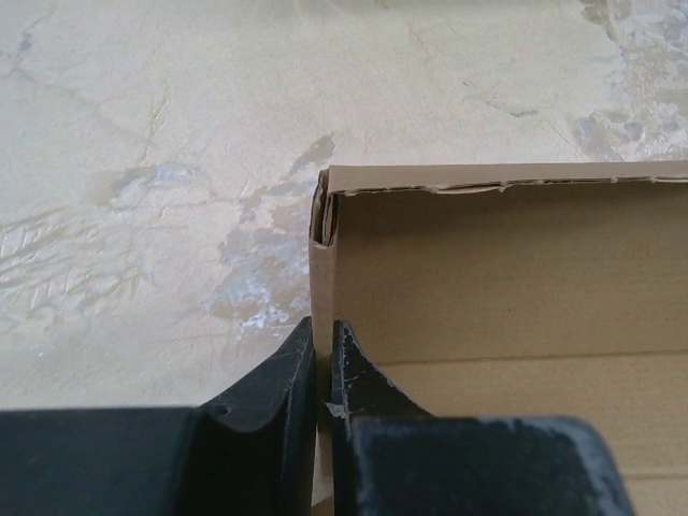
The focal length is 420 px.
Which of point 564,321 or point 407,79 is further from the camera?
point 407,79

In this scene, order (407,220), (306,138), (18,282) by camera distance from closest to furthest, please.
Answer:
(407,220) < (18,282) < (306,138)

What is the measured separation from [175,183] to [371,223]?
0.372 ft

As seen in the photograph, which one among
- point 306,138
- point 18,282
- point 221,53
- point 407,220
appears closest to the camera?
point 407,220

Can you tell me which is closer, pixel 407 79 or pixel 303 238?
pixel 303 238

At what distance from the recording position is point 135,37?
0.840 ft

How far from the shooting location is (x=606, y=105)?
0.266 metres

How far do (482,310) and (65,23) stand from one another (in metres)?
0.297

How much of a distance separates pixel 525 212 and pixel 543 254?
0.066 ft

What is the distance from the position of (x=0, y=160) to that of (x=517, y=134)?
28.2 cm

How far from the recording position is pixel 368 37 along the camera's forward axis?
0.273 m

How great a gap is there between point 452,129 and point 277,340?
157 mm

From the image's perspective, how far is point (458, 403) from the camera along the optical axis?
0.173m

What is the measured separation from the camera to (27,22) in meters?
0.253

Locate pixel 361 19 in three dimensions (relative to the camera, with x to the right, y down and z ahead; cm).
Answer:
(0.7, -16.2, 28.0)

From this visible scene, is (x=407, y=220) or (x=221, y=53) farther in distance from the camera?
(x=221, y=53)

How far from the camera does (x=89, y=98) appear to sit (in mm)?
234

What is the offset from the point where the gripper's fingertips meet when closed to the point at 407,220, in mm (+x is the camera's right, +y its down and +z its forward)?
(31, -40, 18)

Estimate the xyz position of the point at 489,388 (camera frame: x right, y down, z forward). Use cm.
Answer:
(5.8, 5.3, 17.6)

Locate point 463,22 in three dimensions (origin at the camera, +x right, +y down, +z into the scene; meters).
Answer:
(0.078, -0.166, 0.287)

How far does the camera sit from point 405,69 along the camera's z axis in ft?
0.864

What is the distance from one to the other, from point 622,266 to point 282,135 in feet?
0.588

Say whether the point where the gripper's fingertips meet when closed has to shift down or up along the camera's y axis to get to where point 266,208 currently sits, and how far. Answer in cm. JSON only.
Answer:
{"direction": "up", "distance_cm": 5.2}

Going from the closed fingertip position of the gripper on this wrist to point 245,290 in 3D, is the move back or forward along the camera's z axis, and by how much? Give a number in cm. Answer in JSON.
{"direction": "forward", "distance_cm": 4.7}

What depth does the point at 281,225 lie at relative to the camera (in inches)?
8.28

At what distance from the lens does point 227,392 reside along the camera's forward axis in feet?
0.279

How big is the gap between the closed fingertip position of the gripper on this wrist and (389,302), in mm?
35
